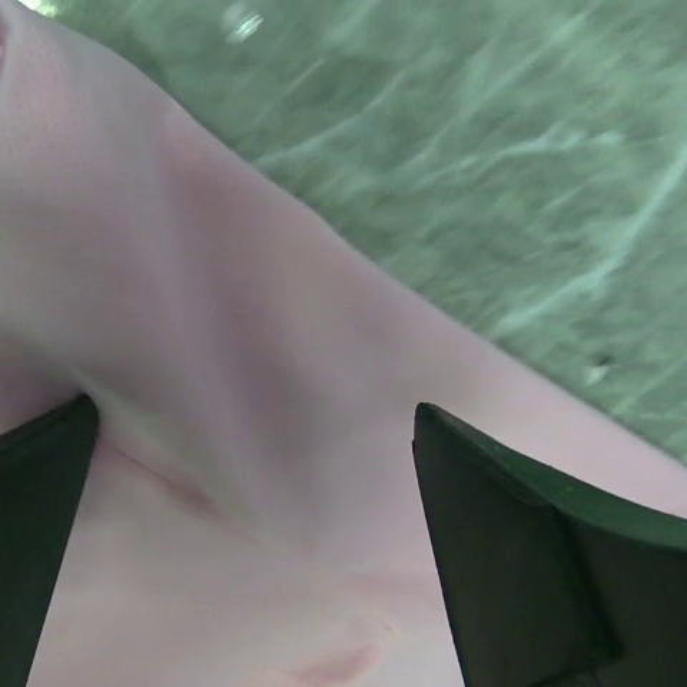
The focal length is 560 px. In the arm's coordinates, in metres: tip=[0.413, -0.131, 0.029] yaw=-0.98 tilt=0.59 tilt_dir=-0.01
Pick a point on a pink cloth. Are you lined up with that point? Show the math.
Pink cloth: pixel (76, 244)
Going straight down, the gripper lands at: (234, 389)
Gap right in the image: about -0.038 m
Gap up in the image: about 0.046 m
Image right, in the arm's axes = (cos(yaw), sin(yaw)) = (cos(-0.98), sin(-0.98)) = (0.557, -0.830)
Image up, in the arm's axes = (-sin(yaw), cos(yaw)) = (0.830, 0.557)
Move = gap right * image right + gap up * image up = -0.038 * (0.557, -0.830) + 0.046 * (0.830, 0.557) = (0.017, 0.057) m
Target = tip + move = (0.413, -0.131) + (0.017, 0.057) = (0.430, -0.074) m
Length of the move = sqrt(0.017^2 + 0.057^2) = 0.059 m
Lined up (within 0.02 m)? 0.059 >= 0.02, so no
